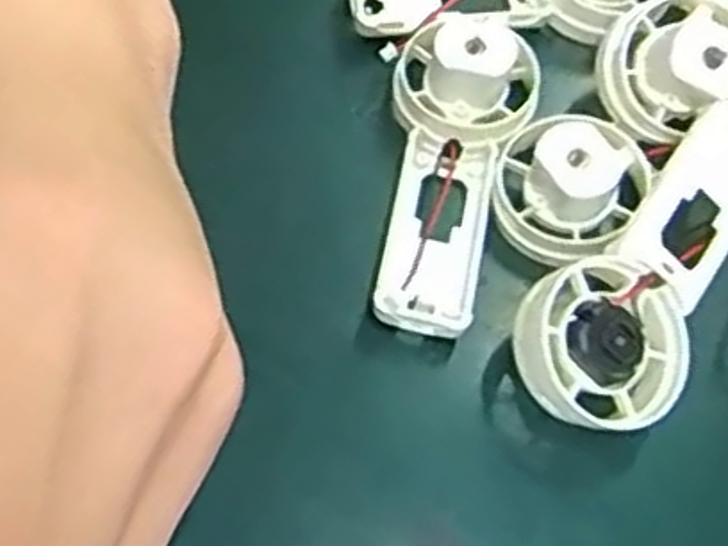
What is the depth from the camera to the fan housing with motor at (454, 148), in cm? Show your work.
Opposite edges: (486, 17), (392, 327)
True size across the view: about 8.5 cm
Apparent size = sqrt((486 - 392)^2 + (327 - 17)^2) = 324 px
Focal length: about 1090 px
Depth = focal length * true size / apparent size = 1090 * 8.5 / 324 = 28.6 cm
